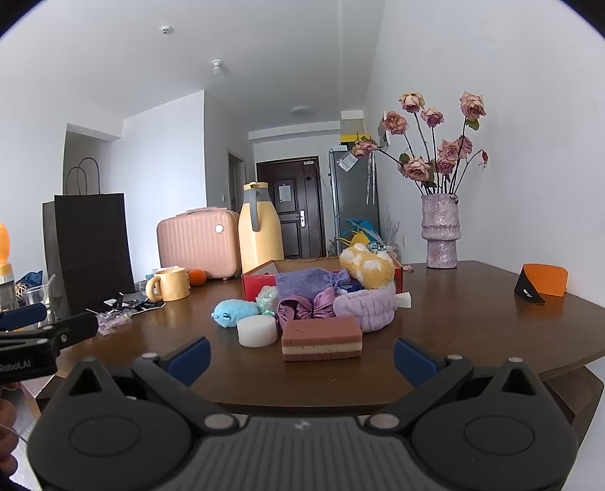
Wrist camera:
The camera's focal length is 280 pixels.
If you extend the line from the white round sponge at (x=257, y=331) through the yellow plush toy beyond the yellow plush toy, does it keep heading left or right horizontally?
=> right
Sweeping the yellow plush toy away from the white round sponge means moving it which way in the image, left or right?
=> right
